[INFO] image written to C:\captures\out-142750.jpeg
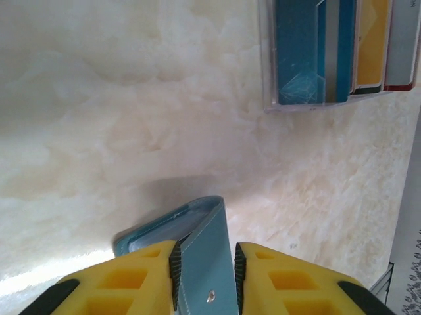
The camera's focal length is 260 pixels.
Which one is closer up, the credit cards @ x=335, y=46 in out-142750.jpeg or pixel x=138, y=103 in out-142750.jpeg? pixel x=138, y=103 in out-142750.jpeg
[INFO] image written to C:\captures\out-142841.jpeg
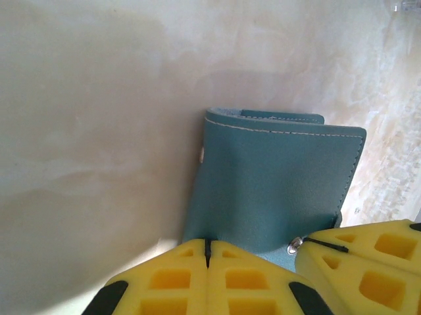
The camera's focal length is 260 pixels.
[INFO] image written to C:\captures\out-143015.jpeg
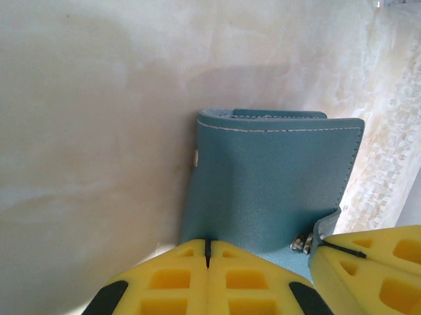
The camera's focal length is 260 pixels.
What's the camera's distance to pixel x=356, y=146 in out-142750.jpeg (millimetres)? about 369 millimeters
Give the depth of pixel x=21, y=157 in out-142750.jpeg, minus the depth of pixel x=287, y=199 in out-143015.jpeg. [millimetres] 27 millimeters
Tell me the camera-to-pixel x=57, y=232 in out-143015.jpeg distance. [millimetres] about 68 millimeters
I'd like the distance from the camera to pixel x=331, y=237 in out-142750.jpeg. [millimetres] about 374 millimeters
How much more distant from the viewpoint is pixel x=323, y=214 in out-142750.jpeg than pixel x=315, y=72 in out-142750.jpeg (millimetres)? about 137 millimeters
